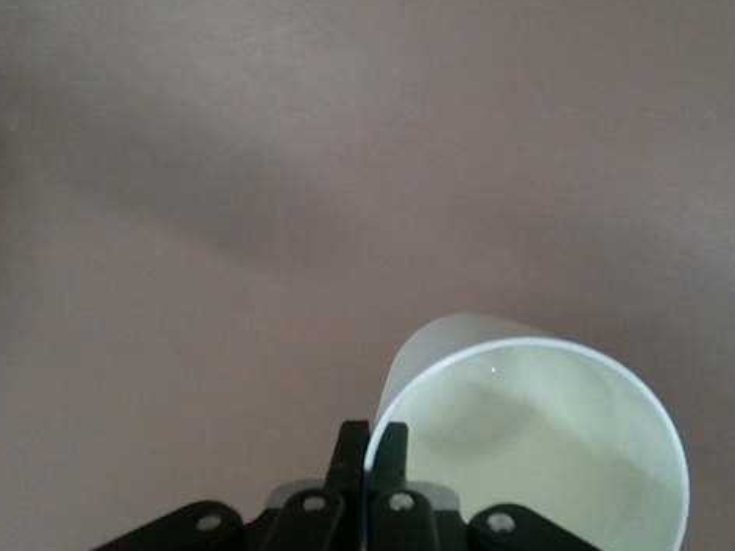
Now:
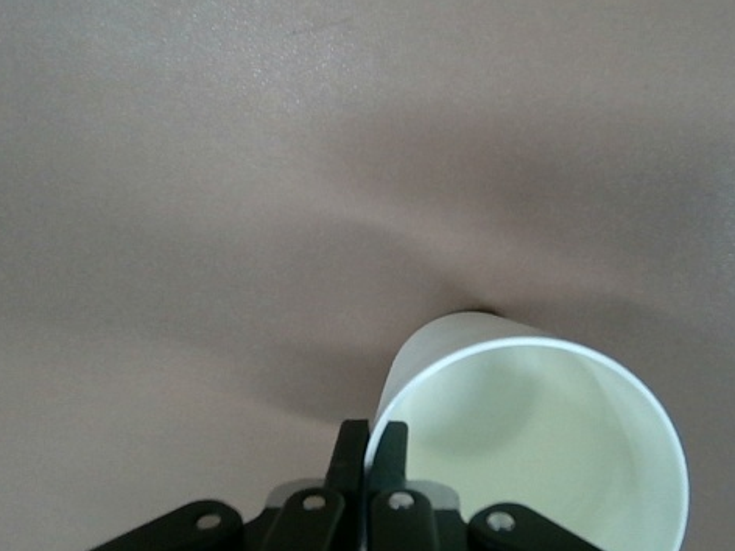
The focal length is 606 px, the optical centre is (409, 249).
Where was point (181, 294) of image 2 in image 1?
[181, 155]
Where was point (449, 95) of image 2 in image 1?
[340, 58]
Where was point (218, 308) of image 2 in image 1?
[201, 165]
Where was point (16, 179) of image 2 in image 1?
[97, 78]
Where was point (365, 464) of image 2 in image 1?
on the gripper
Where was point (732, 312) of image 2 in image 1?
[488, 198]
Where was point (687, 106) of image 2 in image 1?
[467, 78]
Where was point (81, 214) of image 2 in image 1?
[131, 102]
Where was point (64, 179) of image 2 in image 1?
[124, 81]
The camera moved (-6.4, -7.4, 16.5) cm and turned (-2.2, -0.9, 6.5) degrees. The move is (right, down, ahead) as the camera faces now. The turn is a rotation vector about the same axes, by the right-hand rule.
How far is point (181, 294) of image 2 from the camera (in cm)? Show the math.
Match in image 1: (181, 155)
Lens distortion: small
Corrected for the turn = (181, 155) rotated by (2.2, 0.9, -6.5) degrees = (180, 158)
Disparity in y = 158 - 294 = -136 px
Pixels from centre = 158 - 249 = -91 px
Depth = (focal length * move down - pixels from centre * move ahead) / disparity = (606 * (-7.4) - (-91) * 16.5) / (-136) = (-4484.4 - (-1501.5)) / (-136) = -2982.9 / (-136) = 21.9 cm
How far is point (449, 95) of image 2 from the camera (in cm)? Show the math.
Match in image 1: (340, 58)
Lens distortion: small
Corrected for the turn = (340, 58) rotated by (2.2, 0.9, -6.5) degrees = (326, 41)
Disparity in x = 326 - 449 = -123 px
Pixels from centre = 326 - 409 = -83 px
Depth = (focal length * move right - pixels from centre * move ahead) / disparity = (606 * (-6.4) - (-83) * 16.5) / (-123) = (-3878.4 - (-1369.5)) / (-123) = -2508.9 / (-123) = 20.4 cm
